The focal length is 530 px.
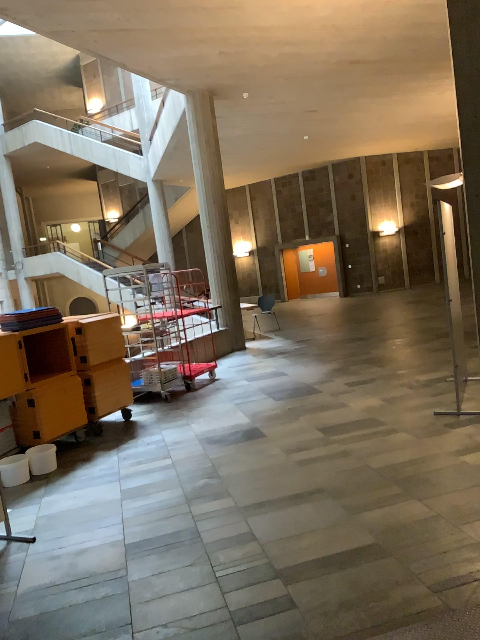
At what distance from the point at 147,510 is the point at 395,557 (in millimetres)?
1719

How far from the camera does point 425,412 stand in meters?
4.86

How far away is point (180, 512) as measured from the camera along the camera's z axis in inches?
141

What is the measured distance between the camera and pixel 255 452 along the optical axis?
448cm

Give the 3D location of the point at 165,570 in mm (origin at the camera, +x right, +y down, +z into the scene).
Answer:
(-416, 1380, 2928)

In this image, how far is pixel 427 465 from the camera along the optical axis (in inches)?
150

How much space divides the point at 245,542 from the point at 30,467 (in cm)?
227

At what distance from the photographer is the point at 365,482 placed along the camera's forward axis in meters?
3.67

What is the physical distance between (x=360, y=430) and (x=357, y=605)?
2.32 meters

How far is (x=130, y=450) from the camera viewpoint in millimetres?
4941

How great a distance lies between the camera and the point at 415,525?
9.95 ft

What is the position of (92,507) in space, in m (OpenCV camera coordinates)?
(-1.07, 1.36, 3.85)

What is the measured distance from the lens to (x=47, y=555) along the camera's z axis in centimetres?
325

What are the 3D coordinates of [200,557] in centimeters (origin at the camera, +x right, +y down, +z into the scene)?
(-23, 135, 301)

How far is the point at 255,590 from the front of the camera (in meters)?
2.66
